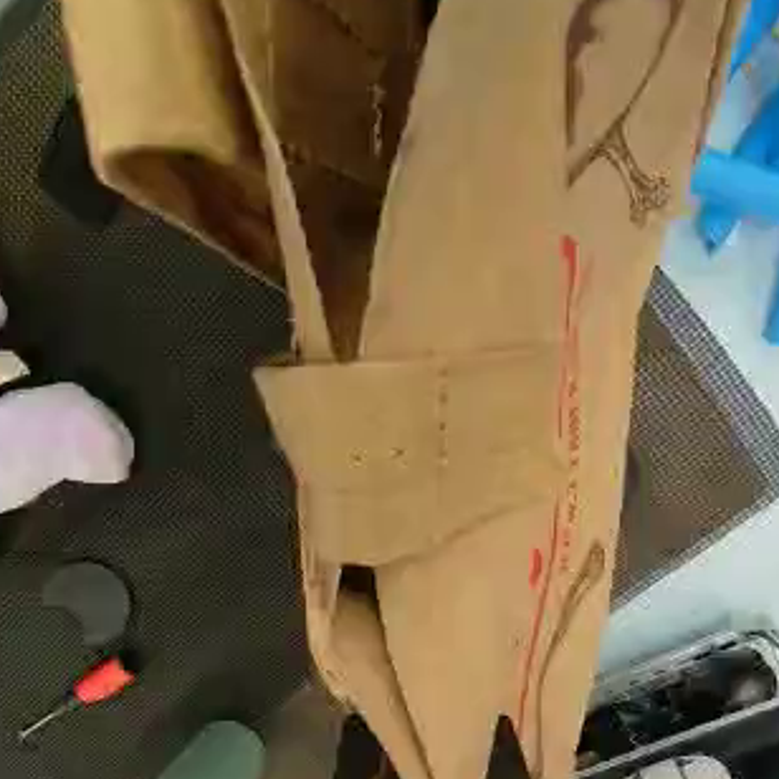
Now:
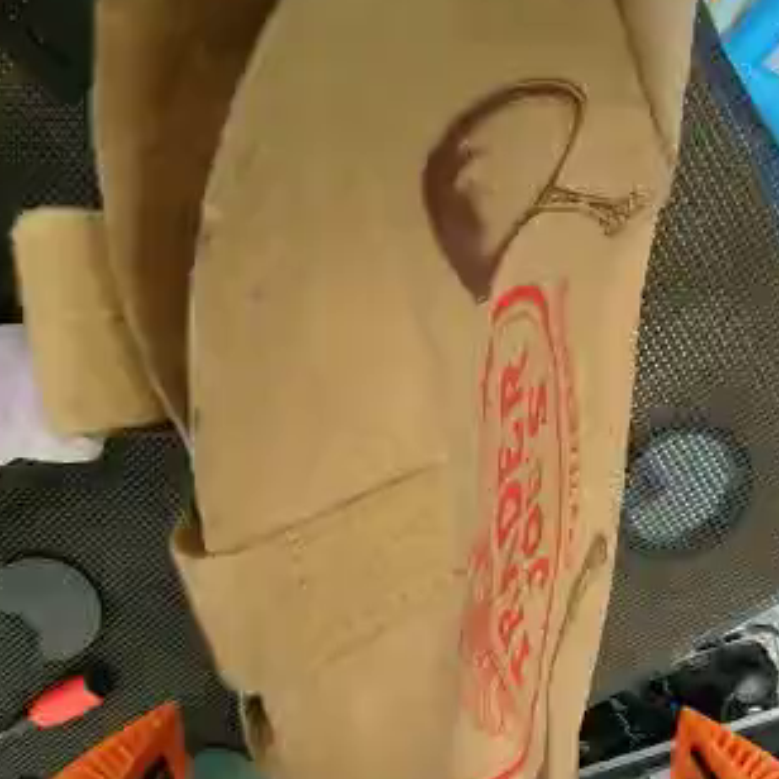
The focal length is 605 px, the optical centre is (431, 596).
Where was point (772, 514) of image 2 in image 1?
[657, 491]
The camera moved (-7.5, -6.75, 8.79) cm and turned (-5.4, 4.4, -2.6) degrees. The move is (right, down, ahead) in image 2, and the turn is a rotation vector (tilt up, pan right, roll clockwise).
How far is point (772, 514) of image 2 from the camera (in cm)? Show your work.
Same point in image 1: (657, 491)
Lens distortion: small
Without the rotation = (657, 491) rotated by (5.4, -4.4, 2.6) degrees = (615, 444)
Disparity in x = 615 − 772 = -157 px
Pixels from centre = 615 − 431 = 184 px
Depth = (focal length × move right − pixels from centre × move ahead) ÷ disparity = (605 × (-7.5) − 184 × 8.79) ÷ (-157) = (-4537.5 − 1617.36) ÷ (-157) = -6154.86 ÷ (-157) = 39.2 cm
